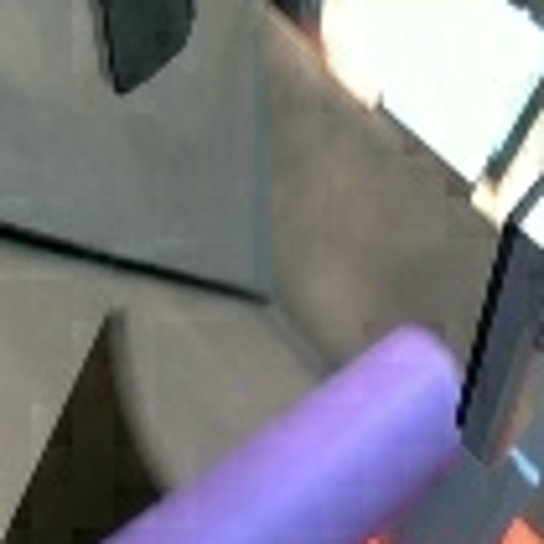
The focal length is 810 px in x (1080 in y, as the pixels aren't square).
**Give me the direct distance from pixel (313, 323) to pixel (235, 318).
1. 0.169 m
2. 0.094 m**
2.

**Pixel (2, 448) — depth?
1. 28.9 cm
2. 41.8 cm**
1.

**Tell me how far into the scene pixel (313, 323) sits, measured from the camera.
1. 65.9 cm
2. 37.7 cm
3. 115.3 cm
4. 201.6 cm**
1.

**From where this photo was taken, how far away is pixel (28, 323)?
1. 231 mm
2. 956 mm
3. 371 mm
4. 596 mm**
3.

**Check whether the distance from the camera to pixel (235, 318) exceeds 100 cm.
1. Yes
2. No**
2.

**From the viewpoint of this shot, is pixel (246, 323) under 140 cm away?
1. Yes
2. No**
1.

